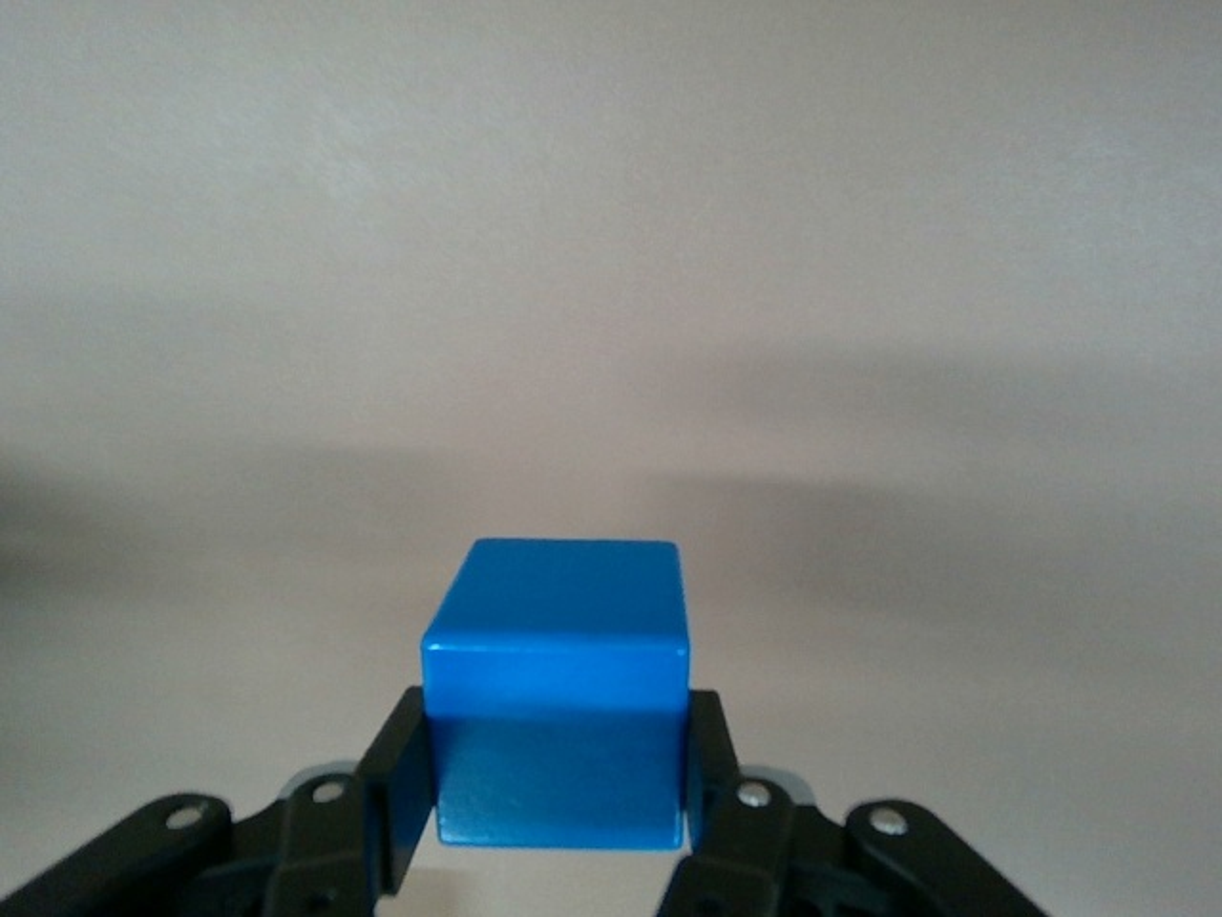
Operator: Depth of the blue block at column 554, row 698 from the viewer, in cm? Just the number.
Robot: 13.4
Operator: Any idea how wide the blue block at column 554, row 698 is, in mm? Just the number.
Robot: 49
